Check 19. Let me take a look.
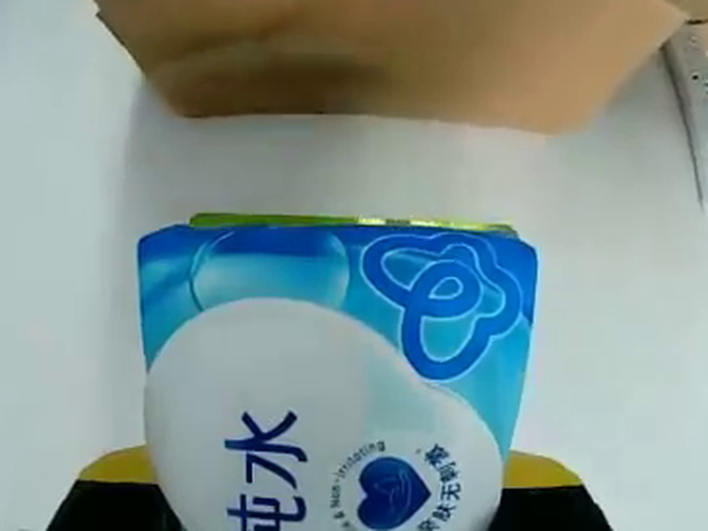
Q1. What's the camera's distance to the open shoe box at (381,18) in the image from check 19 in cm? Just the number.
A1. 9

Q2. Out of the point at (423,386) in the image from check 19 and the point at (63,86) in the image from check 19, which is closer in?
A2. point at (423,386) in the image from check 19

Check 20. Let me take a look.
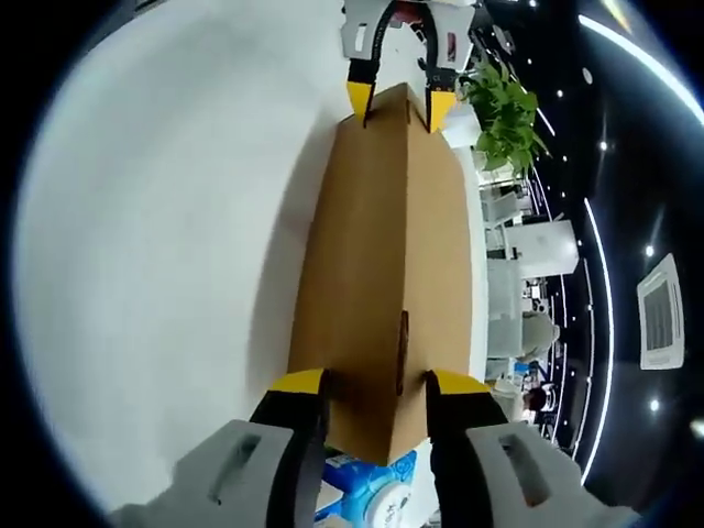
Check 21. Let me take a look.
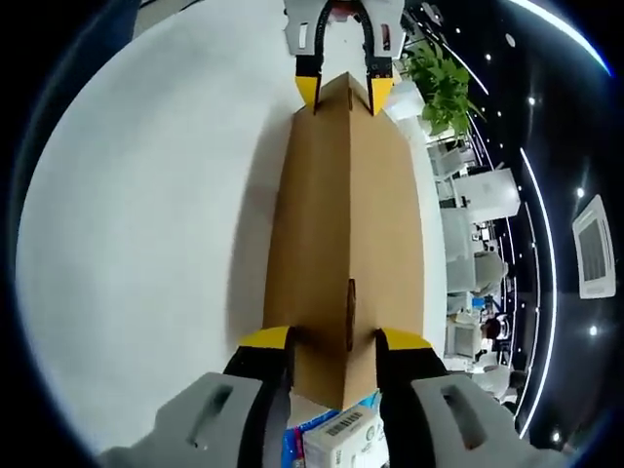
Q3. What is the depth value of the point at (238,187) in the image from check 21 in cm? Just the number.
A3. 17

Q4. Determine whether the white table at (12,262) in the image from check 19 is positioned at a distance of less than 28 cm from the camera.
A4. yes

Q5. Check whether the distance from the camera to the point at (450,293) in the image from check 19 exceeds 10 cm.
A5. no

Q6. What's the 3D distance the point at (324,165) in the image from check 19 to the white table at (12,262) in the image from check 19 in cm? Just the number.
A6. 15

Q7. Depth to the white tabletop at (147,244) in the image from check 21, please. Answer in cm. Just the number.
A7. 11

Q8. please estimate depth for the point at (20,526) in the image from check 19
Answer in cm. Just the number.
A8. 12

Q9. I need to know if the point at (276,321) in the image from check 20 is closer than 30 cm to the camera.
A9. yes

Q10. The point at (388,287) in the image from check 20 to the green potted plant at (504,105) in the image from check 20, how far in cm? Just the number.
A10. 66

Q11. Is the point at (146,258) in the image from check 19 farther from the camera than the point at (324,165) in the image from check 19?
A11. no

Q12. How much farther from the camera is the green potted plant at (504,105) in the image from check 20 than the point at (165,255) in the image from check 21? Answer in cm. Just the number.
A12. 32

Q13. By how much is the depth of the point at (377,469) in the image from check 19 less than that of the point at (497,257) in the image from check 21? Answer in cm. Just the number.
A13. 170

